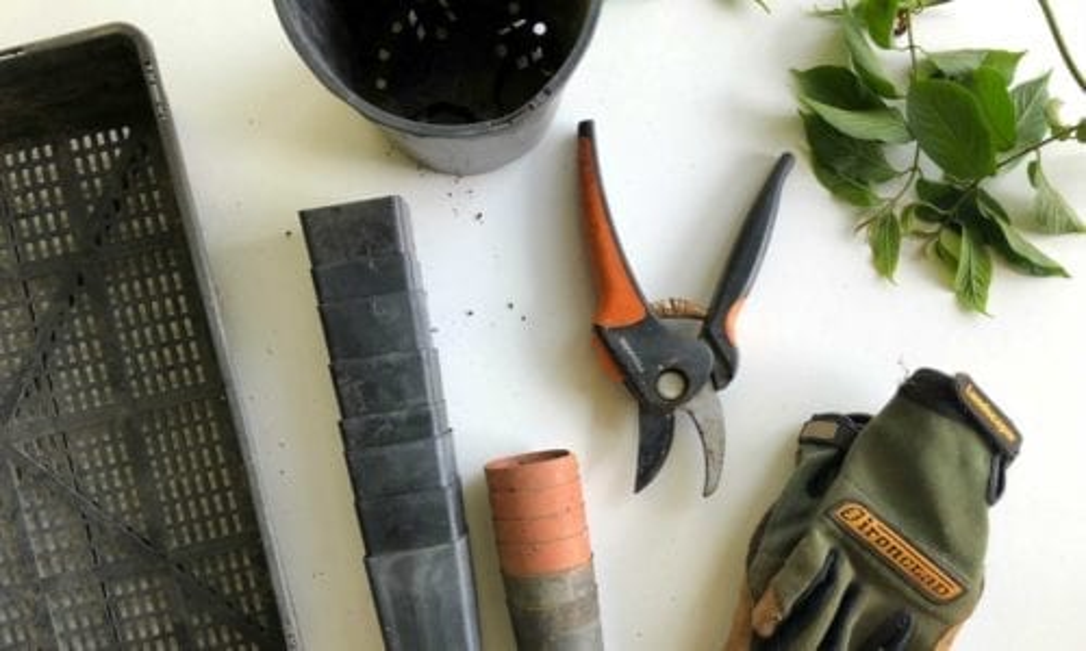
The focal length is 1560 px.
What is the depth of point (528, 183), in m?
0.822
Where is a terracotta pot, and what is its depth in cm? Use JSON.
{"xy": [537, 502], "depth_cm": 77.3}
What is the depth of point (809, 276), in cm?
82.4
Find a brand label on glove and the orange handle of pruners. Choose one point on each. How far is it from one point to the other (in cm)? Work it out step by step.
Brand label on glove: at (895, 552), depth ≈ 77.5 cm
Orange handle of pruners: at (604, 244), depth ≈ 80.3 cm
Difference across the image ≈ 21.1 cm
Depth difference = 80.3 − 77.5 = 2.8 cm
Total distance = √(difference across the image² + depth difference²) = √(21.1² + 2.8²) = 21.3 cm
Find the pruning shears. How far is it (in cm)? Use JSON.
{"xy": [661, 343], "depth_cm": 79.3}
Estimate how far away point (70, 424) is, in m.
0.820
